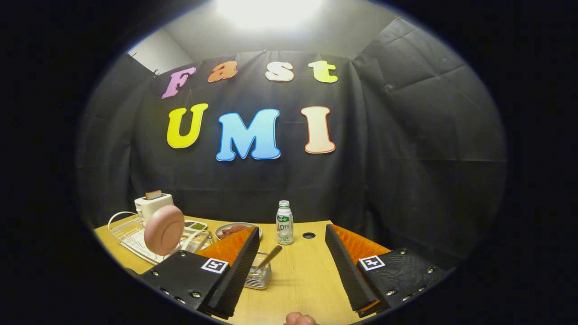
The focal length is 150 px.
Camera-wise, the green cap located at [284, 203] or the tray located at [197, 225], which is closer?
the green cap
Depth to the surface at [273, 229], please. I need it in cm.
62.1 centimetres
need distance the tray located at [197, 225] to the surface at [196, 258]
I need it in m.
0.683 metres
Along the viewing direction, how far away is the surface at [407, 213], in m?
0.450 metres
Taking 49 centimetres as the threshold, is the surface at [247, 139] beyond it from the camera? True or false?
true
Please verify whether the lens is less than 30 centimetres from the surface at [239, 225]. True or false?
false
